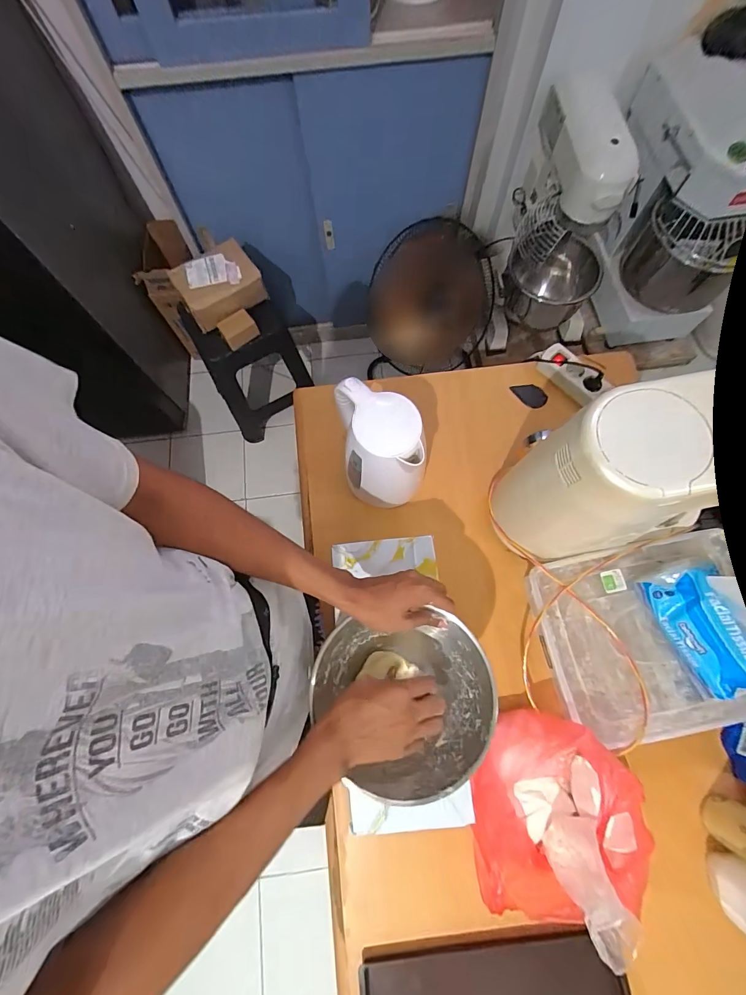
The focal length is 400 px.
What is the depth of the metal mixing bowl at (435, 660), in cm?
51.5
